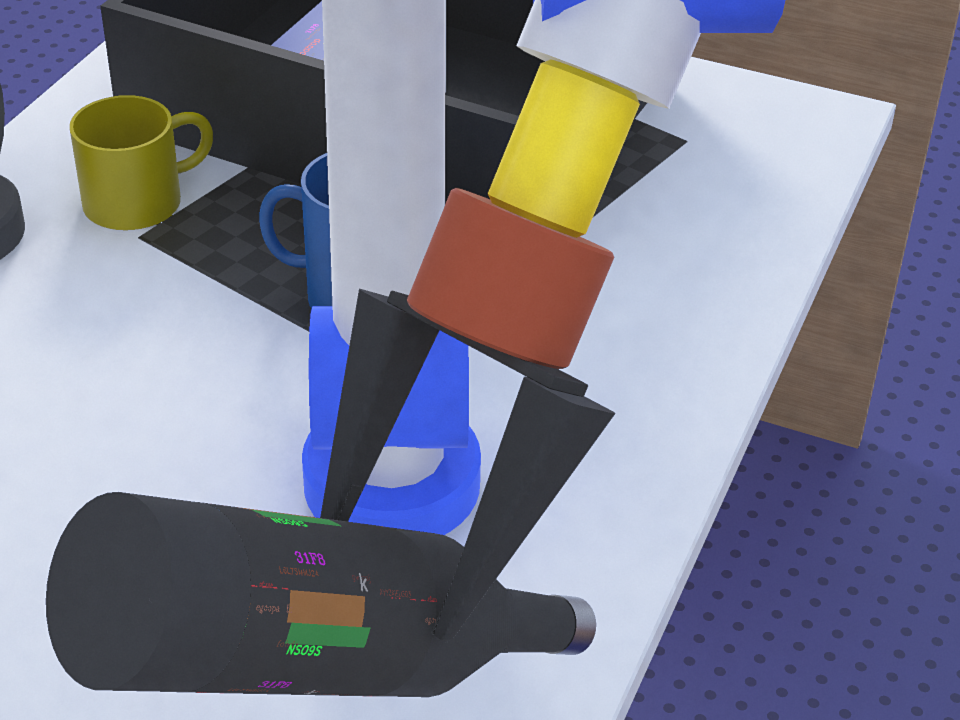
**How much distance separates the camera from the bottle at 276,604?**
roughly 2.2 feet

**The mug at 132,172 is how far from the camera?**
roughly 4.5 feet

**i need the depth for the spot at 823,404**
roughly 7.1 feet

**What depth does the camera see the spot at 574,76 at?**
roughly 2.4 feet

**Between the spot at 158,15 and the spot at 93,1, how much farther out is the latter?**
roughly 5.2 feet

**Compare the depth of the spot at 480,155 and the spot at 923,93. Which is farther?**
the spot at 923,93

